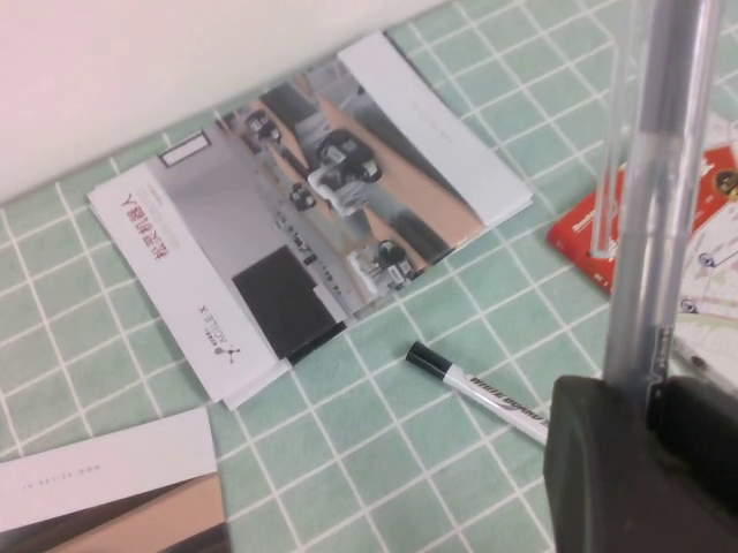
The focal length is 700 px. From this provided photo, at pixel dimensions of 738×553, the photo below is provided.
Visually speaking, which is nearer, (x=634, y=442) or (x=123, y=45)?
(x=634, y=442)

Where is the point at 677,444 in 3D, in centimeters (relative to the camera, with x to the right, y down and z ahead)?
(4.4, 2.2, 9.9)

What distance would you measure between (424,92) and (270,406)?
0.295m

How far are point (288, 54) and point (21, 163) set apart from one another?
23.6 centimetres

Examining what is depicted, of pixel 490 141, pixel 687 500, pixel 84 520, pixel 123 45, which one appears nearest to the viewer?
pixel 687 500

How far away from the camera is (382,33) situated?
2.054 ft

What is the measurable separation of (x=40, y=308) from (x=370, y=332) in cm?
25.6

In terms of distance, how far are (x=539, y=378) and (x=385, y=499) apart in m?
0.138

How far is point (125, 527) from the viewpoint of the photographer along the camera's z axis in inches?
18.46

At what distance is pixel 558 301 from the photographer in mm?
522

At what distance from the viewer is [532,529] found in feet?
1.503

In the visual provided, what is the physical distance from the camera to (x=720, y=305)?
496 millimetres

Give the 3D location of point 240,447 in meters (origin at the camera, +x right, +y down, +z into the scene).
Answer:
(-0.085, 0.113, 0.489)

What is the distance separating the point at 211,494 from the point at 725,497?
430mm

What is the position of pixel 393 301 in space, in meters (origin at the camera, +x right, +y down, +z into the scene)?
(0.024, 0.012, 0.529)

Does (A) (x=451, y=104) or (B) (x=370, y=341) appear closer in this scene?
(B) (x=370, y=341)

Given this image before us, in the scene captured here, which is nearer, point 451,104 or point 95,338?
point 95,338

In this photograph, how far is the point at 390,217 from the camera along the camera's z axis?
54.8 cm

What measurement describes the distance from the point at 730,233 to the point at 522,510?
0.255 meters

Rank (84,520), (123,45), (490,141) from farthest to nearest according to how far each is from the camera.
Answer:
1. (490,141)
2. (123,45)
3. (84,520)

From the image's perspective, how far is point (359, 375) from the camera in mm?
507

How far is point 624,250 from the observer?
0.337ft

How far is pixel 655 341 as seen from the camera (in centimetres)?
10.4
